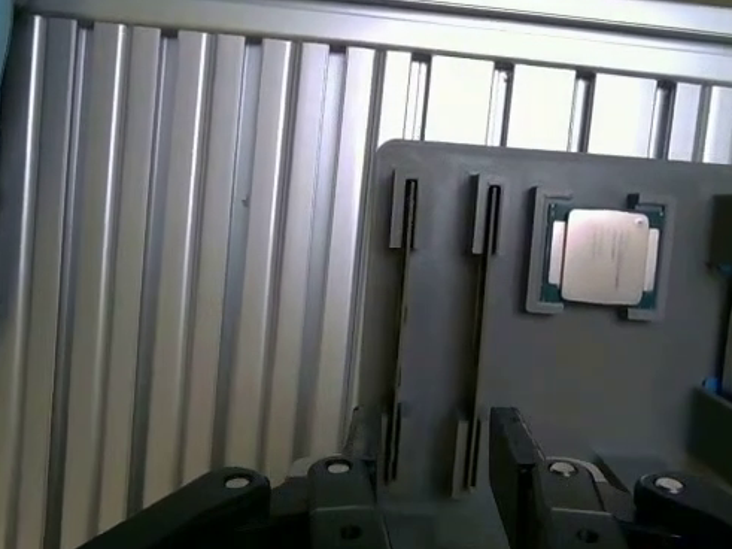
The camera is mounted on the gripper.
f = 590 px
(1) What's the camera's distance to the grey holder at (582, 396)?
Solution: 0.279 m
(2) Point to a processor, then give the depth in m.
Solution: (604, 255), 0.259 m
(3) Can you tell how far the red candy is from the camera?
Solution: no red candy visible
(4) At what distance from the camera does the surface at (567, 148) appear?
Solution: 0.278 m
